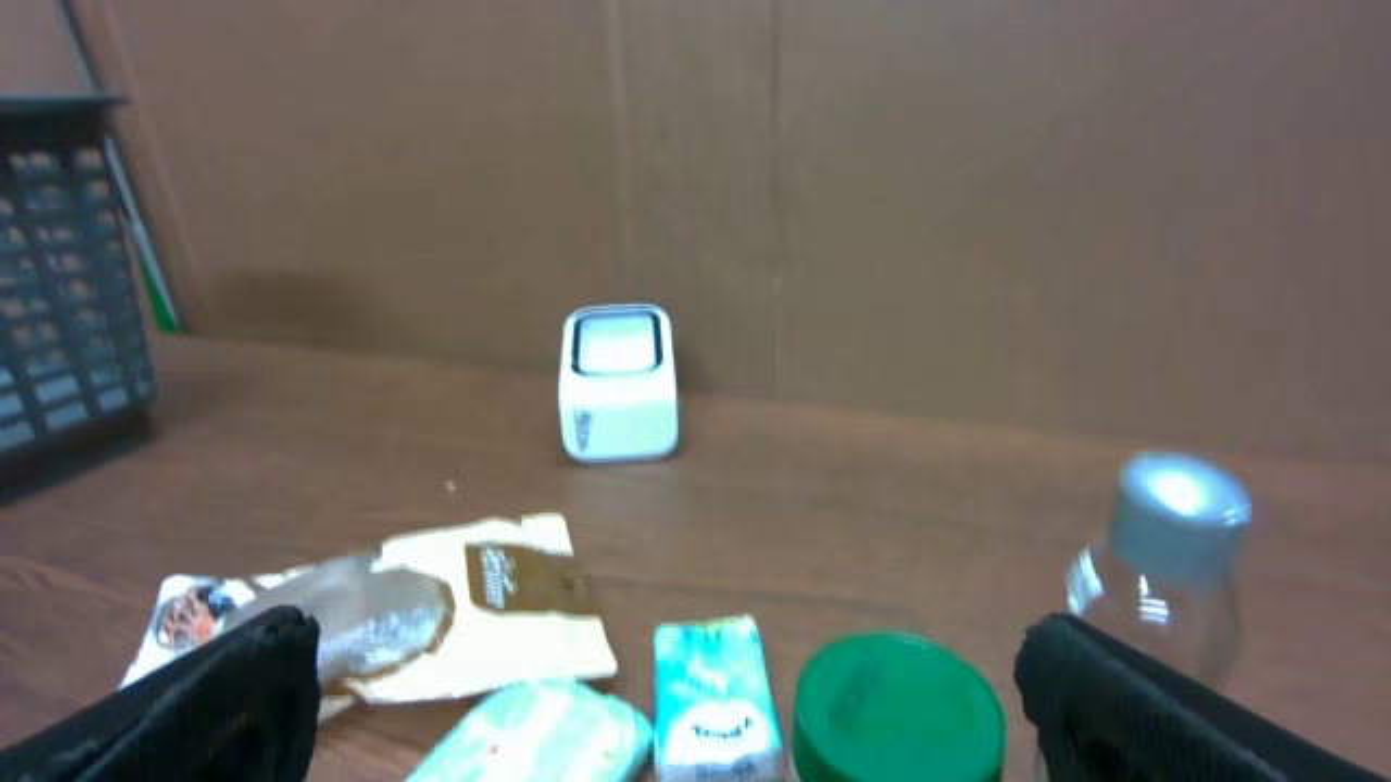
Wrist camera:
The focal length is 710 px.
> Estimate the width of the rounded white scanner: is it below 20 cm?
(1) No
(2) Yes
2
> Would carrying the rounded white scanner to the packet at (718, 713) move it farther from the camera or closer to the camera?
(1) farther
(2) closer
2
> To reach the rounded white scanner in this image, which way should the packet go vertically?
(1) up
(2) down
1
